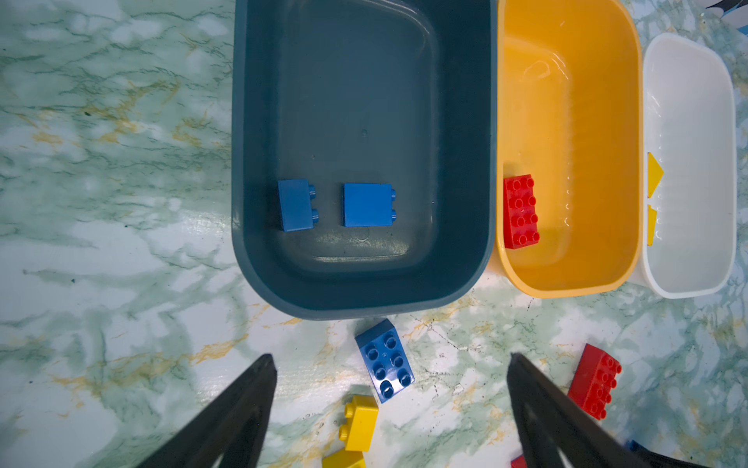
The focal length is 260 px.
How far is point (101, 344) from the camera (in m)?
0.169
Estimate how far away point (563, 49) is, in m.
0.282
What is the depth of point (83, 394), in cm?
16.6
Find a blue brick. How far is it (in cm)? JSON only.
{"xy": [297, 194], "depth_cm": 17.7}
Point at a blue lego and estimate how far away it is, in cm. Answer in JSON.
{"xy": [380, 346], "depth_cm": 21.0}
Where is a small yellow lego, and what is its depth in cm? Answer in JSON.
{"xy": [362, 410], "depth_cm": 20.8}
